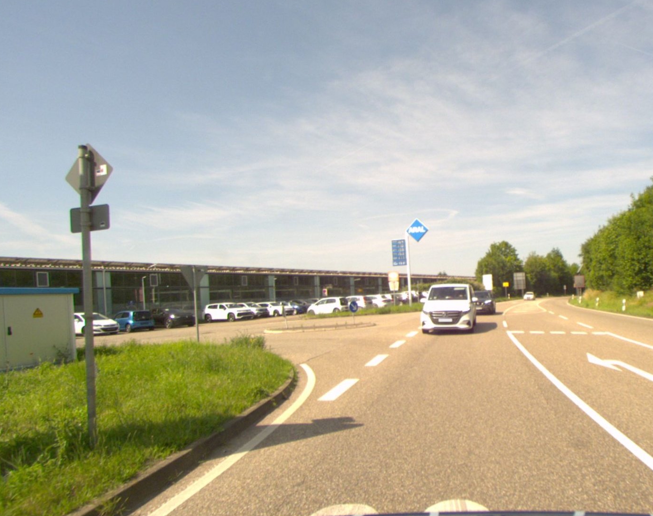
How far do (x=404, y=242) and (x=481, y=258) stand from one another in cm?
4251

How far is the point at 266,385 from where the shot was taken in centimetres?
725

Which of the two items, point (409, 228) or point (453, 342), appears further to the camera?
point (409, 228)

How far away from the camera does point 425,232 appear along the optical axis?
37136mm

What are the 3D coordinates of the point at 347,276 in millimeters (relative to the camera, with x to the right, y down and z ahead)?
(3559, 2745, 62271)

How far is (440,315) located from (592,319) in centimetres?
1180

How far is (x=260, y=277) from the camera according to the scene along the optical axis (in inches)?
2006

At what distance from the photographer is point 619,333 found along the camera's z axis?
45.2 feet

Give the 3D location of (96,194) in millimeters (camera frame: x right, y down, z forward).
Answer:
(-1926, -529, 4530)

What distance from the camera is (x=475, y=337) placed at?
14.1 metres

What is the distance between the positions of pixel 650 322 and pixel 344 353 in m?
16.4

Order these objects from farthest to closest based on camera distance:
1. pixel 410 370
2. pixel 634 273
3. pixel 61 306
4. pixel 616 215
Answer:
pixel 616 215
pixel 634 273
pixel 61 306
pixel 410 370

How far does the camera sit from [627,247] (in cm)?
3303

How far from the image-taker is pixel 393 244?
126 ft

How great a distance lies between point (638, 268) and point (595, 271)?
19.5m

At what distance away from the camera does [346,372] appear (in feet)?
30.5

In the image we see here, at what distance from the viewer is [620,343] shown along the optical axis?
11121 mm

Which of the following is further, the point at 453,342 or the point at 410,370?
the point at 453,342

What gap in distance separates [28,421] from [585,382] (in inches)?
314

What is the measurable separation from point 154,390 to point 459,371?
548 centimetres

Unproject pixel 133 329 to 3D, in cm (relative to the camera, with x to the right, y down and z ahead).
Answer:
(-1221, 496, 3277)

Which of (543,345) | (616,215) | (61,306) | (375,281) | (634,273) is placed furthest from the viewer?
(375,281)
